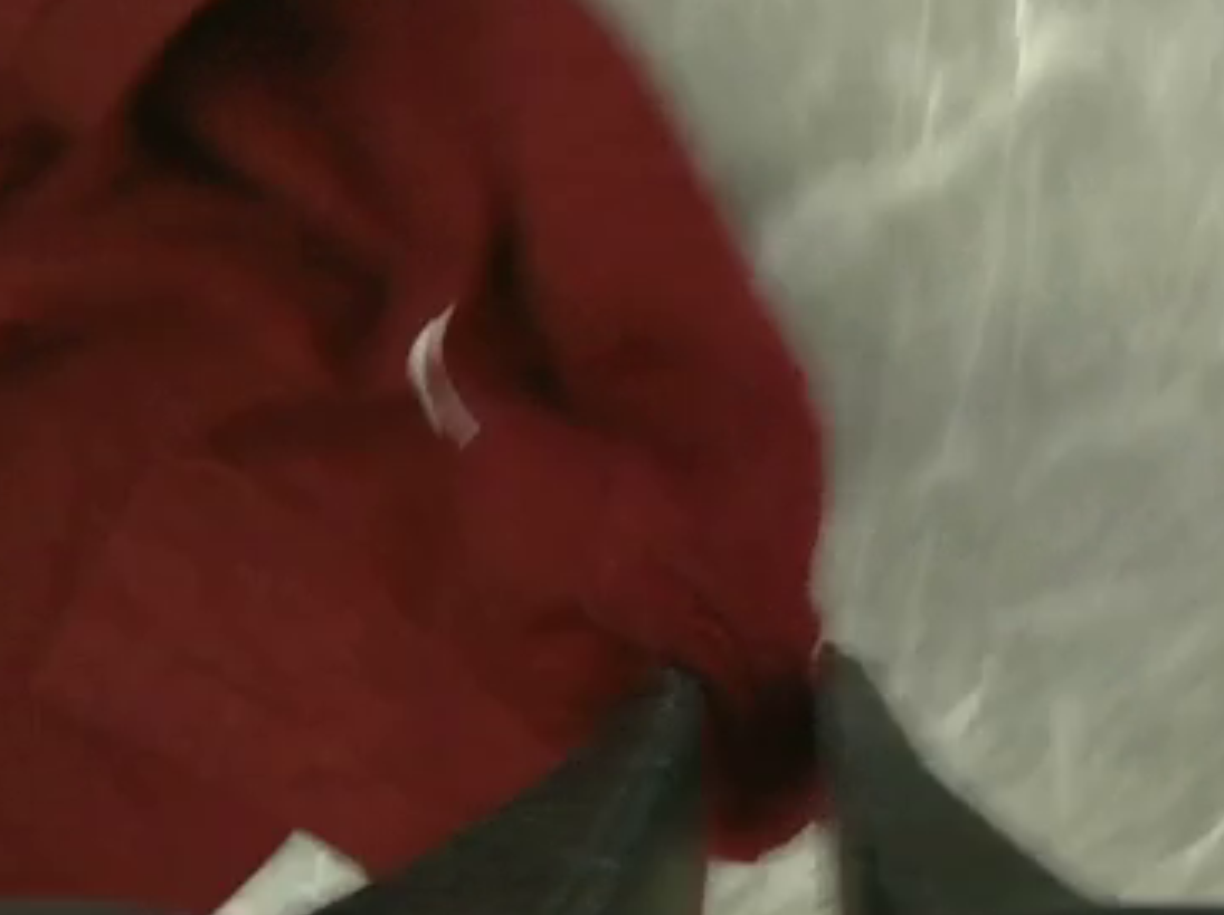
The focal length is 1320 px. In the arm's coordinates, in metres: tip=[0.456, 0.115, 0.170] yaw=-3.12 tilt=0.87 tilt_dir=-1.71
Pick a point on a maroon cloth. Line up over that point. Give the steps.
Maroon cloth: at (135, 88)
Where the gripper would land: (665, 594)
Gap right in the picture ~ -0.103 m
Gap up in the picture ~ 0.100 m
Picture right, in the arm's axes = (cos(yaw), sin(yaw)) = (cos(-3.12), sin(-3.12)) = (-1.000, -0.022)
Picture up, in the arm's axes = (-sin(yaw), cos(yaw)) = (0.022, -1.000)
Move = gap right * picture right + gap up * picture up = -0.103 * (-1.000, -0.022) + 0.100 * (0.022, -1.000) = (0.105, -0.098) m
New position = tip + move = (0.456, 0.115) + (0.105, -0.098) = (0.561, 0.017) m
Distance to move = sqrt(0.105**2 + (-0.098)**2) = 0.144 m
Lined up before moving (within 0.02 m)? 0.144 >= 0.02, so no
